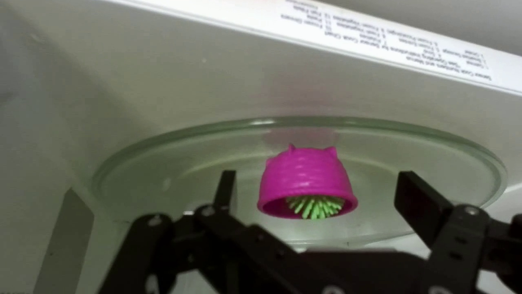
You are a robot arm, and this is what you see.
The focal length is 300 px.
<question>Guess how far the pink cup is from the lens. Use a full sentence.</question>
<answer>Along the camera's viewing axis, the pink cup is 17.2 cm out.</answer>
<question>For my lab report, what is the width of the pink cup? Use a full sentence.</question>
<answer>The real-world width of the pink cup is close to 5.4 cm.</answer>
